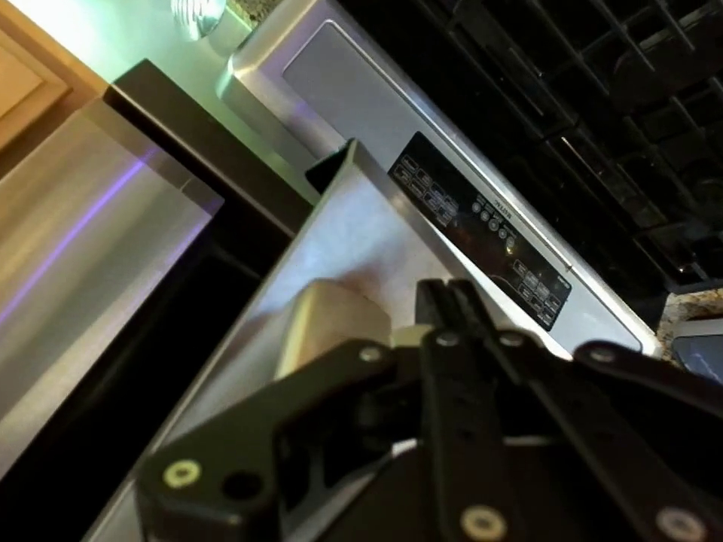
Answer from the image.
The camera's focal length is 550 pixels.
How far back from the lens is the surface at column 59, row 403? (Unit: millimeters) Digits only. 209
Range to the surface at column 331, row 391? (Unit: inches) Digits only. 4.2
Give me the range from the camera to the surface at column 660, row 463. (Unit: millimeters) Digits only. 79
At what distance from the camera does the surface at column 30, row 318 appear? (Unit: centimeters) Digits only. 21.2
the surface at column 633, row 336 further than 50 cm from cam Yes.
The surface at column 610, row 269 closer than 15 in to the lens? No.
